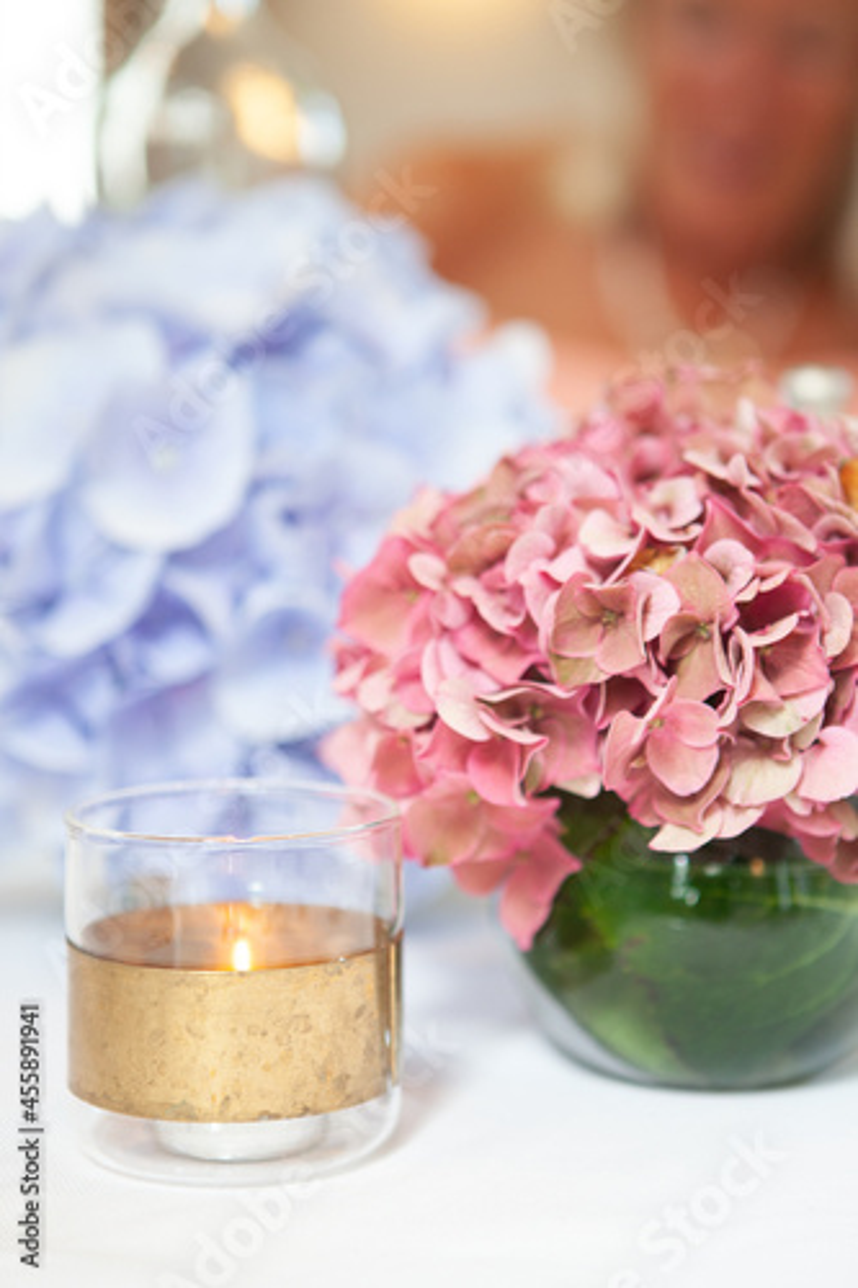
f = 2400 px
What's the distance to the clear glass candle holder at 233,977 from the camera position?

Approximately 50.9 centimetres.

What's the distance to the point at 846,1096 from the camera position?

Approximately 56.6 centimetres.

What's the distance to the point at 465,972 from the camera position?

Approximately 66.9 centimetres.

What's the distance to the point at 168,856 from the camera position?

Approximately 51.6 centimetres.

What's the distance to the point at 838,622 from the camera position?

Approximately 52.2 centimetres.

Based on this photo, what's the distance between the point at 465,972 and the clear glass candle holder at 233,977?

Approximately 17.0 centimetres.

